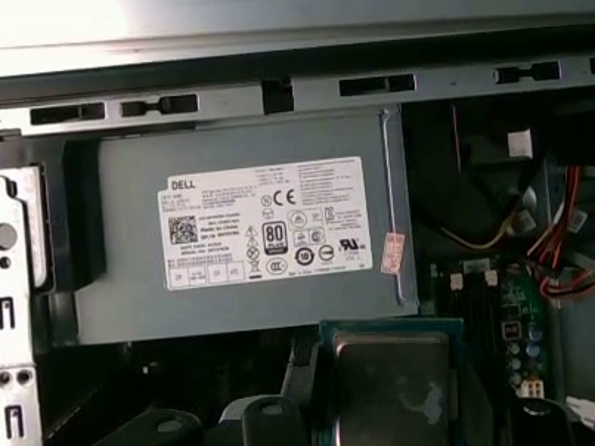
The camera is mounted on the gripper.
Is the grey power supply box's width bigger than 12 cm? No
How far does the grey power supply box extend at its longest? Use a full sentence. In real life, the grey power supply box is about 11.4 cm long.
